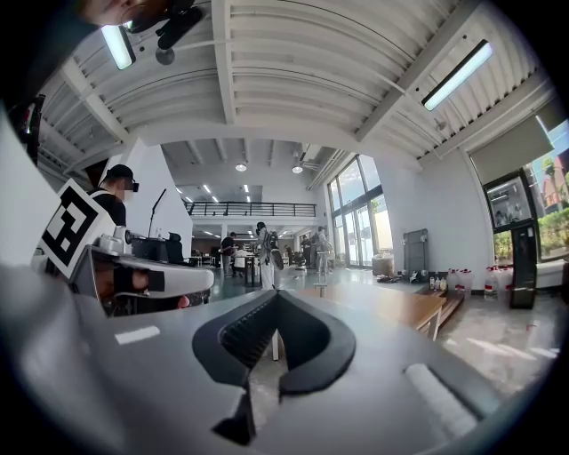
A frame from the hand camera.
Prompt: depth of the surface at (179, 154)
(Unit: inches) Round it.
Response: 240 in

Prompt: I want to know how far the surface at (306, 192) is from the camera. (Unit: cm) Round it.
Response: 848 cm

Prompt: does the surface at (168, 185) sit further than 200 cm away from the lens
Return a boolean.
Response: True

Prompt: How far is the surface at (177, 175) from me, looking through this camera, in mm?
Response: 6972 mm

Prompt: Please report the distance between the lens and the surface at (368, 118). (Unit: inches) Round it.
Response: 59 in

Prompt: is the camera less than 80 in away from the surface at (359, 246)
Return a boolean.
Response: False

